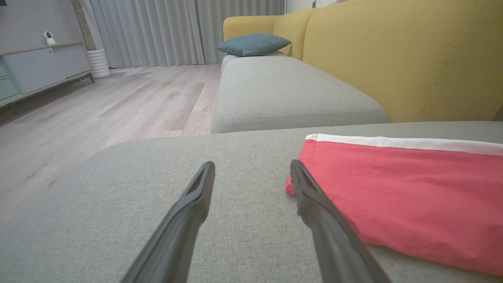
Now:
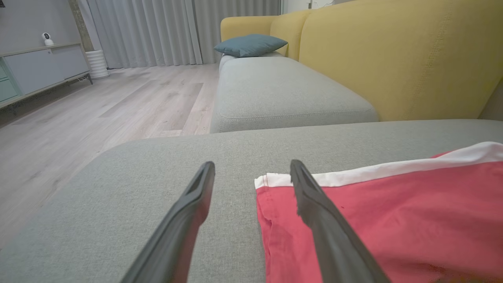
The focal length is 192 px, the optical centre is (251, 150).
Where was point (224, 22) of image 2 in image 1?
[227, 22]
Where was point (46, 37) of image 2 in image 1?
[48, 36]
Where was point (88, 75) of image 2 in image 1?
[90, 74]
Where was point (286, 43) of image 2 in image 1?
[289, 42]
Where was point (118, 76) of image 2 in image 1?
[120, 76]
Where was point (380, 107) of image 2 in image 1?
[390, 108]
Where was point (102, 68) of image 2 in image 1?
[104, 68]
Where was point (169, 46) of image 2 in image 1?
[171, 46]
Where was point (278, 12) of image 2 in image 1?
[281, 12]
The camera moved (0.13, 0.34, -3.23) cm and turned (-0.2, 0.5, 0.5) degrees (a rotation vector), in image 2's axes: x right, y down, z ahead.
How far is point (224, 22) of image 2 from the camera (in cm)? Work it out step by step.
In image 1: (227, 22)
Lens distortion: small
Corrected for the turn = (227, 22) rotated by (0.2, -0.5, -0.5) degrees = (224, 21)
Shift in y = 21 - 22 = -1 px, too small to triangulate
Depth: about 248.6 cm
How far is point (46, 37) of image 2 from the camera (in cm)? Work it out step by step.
In image 1: (48, 36)
Lens distortion: too large to triangulate
Depth: about 206.4 cm
